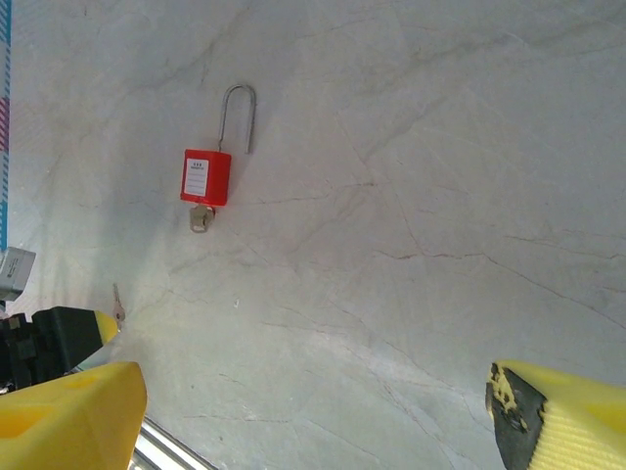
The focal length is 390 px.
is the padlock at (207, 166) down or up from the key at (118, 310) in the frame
Up.
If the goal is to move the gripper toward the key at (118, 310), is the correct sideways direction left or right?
Left.
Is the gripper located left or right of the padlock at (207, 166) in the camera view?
Right.
